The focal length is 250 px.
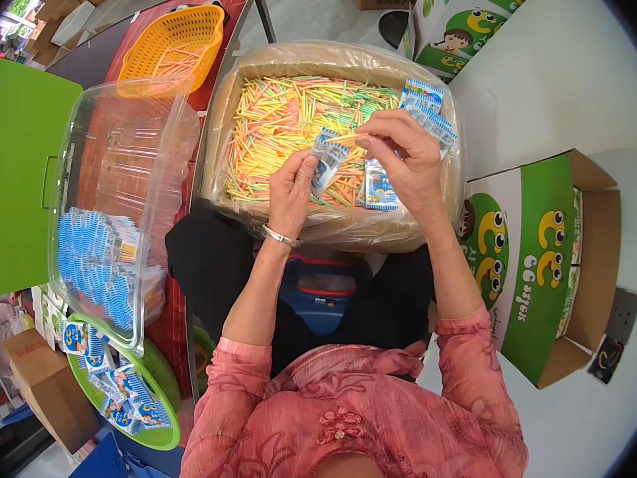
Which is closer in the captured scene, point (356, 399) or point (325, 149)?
point (356, 399)

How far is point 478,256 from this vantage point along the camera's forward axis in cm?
40.4

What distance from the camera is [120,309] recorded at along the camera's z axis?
1.009ft

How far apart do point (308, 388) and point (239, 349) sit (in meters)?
0.118

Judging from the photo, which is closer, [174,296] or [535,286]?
[535,286]

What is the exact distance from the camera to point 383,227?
387mm

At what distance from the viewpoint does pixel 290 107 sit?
1.360ft

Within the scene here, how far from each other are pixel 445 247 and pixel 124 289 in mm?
483

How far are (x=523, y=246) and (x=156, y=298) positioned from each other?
617 millimetres

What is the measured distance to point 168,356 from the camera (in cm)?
43.2

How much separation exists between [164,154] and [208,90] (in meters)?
0.192

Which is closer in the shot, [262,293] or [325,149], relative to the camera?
[325,149]

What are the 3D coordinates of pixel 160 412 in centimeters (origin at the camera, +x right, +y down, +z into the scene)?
(-30.7, 34.5, 31.8)

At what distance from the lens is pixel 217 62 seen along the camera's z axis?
0.360 metres

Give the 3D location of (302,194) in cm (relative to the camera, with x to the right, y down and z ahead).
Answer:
(-2.1, -5.7, 31.6)

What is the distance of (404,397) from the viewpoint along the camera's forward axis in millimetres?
238

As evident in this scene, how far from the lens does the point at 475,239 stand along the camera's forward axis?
0.422 meters

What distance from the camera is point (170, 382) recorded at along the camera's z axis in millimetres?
386

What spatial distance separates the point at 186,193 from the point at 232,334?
0.854 ft

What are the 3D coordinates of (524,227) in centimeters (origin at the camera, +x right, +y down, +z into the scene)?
(30.6, -1.6, 27.1)

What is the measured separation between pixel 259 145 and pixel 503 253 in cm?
47.3
